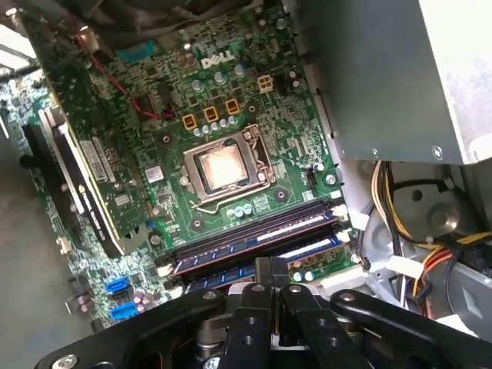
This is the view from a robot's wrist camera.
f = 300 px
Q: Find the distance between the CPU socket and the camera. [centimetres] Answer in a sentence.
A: Its depth is about 25 cm.
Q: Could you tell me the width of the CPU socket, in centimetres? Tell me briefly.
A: Roughly 7 cm.
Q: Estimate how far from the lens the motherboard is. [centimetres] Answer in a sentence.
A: I'd estimate 25 cm.
